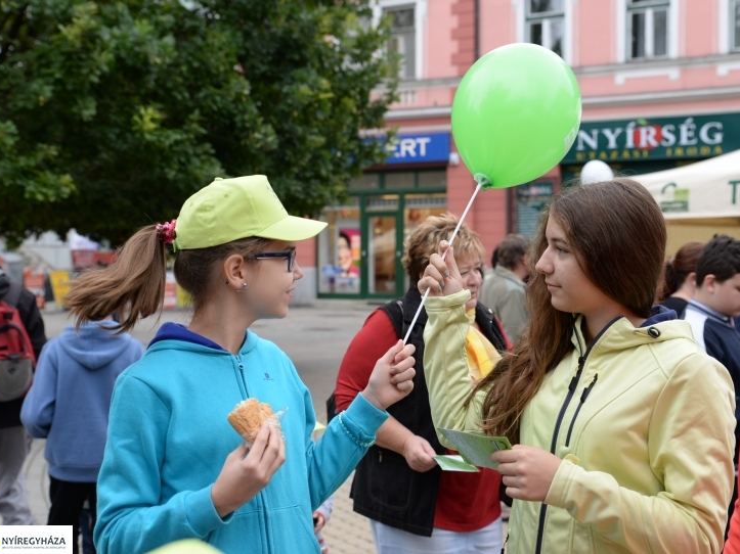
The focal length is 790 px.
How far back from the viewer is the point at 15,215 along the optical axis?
8.93 metres

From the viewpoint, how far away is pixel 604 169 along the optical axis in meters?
7.41

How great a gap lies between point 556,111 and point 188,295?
1243mm

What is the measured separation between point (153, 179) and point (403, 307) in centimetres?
648

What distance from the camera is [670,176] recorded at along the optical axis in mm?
7644

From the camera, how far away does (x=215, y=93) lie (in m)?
8.73

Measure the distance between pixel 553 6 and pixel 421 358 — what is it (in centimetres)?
1749

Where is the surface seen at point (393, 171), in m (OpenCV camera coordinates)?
(0.63, -2.85, 21.23)

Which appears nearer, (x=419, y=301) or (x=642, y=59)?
(x=419, y=301)

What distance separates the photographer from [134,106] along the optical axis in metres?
8.35

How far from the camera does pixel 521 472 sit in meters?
1.85

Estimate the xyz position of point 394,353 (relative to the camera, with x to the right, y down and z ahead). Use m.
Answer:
(0.07, 0.22, 2.25)

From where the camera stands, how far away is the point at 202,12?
9.63 m

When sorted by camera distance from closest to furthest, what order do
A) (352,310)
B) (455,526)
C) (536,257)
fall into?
(536,257)
(455,526)
(352,310)

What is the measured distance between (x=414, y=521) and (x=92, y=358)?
2.14 meters

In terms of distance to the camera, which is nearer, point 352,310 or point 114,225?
point 114,225

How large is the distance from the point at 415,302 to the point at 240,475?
147 cm

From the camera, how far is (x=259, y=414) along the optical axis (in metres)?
1.79

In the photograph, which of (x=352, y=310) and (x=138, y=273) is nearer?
(x=138, y=273)

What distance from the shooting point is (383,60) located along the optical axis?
11.1 meters

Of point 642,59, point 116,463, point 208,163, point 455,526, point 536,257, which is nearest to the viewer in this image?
point 116,463

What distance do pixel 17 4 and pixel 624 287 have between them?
734 cm

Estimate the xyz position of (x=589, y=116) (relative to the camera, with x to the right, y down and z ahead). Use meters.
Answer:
(5.21, -3.83, 18.70)
